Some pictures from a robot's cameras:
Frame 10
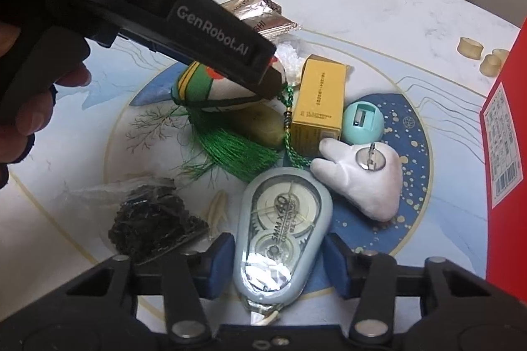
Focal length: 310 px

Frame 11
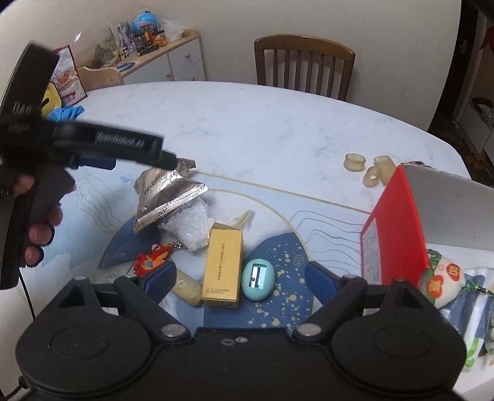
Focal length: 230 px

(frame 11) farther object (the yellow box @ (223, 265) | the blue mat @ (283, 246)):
The blue mat
